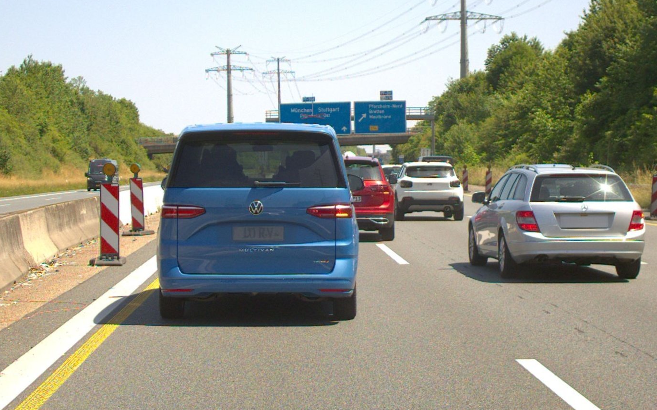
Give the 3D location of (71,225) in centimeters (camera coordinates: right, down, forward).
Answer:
(-443, 34, 2825)

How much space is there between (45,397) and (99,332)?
4.02m

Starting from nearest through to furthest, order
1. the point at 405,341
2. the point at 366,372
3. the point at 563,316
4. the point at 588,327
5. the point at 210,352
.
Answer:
the point at 366,372 < the point at 210,352 < the point at 405,341 < the point at 588,327 < the point at 563,316

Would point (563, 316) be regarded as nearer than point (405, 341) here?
No

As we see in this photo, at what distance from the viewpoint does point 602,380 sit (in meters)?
11.4

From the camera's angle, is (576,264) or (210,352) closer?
(210,352)

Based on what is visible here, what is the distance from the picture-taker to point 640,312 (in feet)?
54.0

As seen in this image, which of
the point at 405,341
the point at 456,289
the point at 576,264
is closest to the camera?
the point at 405,341

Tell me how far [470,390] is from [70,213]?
18.2 meters

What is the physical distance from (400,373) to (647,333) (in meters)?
3.48

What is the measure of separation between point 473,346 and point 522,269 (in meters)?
7.44

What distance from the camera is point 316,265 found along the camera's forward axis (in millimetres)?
14845

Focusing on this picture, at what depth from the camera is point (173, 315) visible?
15.5 meters

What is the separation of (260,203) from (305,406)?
4749 mm

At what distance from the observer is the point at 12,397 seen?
10535 millimetres

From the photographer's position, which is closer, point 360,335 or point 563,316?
point 360,335

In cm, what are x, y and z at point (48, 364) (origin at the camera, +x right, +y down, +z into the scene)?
(-209, 118, 1226)

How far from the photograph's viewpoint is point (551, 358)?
12665 millimetres

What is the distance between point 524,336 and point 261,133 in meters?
2.95

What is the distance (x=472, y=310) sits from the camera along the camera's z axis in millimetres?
16757

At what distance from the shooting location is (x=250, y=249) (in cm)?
1482

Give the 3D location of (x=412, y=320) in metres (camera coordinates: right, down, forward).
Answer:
(0.80, 1.09, 15.69)

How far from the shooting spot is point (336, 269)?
48.7 feet
